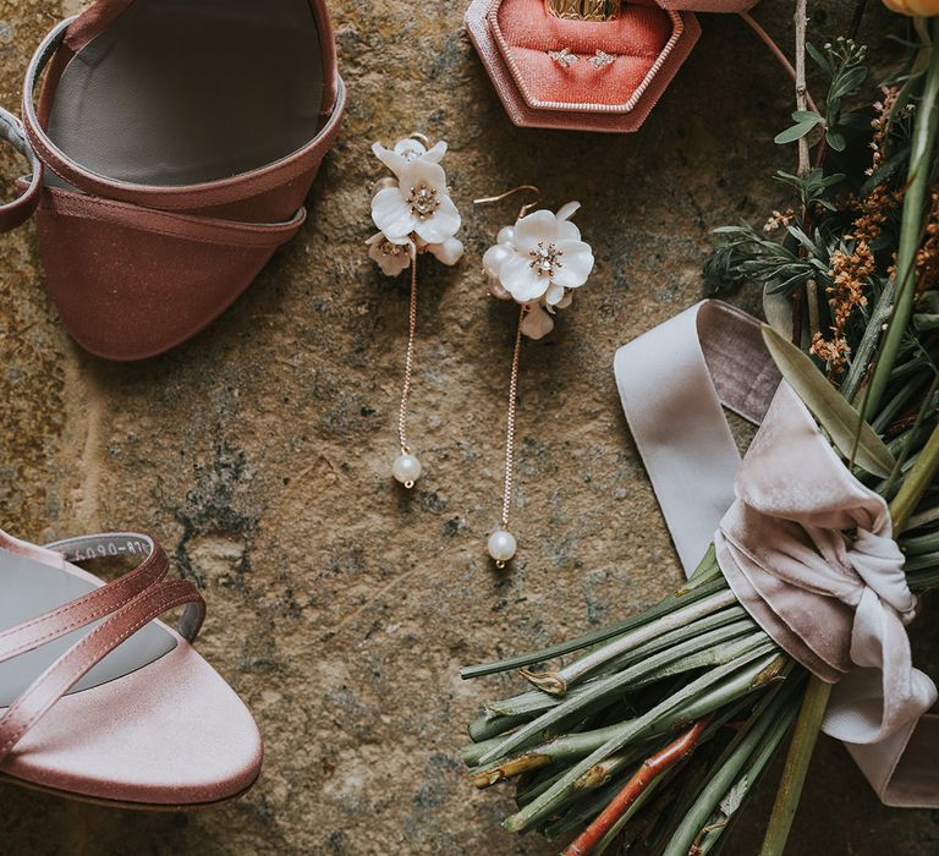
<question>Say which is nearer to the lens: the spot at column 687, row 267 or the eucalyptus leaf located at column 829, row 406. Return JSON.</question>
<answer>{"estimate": "eucalyptus leaf located at column 829, row 406"}</answer>
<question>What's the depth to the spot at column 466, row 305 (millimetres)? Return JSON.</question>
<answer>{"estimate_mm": 396}</answer>
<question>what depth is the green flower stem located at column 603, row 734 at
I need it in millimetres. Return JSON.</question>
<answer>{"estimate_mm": 350}</answer>
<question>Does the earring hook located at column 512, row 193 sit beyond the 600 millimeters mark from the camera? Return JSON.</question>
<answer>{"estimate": false}</answer>
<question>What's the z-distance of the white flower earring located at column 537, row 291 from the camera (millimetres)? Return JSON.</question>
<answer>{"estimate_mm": 379}</answer>
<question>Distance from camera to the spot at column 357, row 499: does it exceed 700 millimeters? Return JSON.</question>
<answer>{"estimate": false}</answer>
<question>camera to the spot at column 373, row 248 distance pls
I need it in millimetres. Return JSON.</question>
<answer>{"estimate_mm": 387}</answer>
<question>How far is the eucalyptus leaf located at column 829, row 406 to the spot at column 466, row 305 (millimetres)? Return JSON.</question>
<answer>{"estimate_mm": 108}</answer>
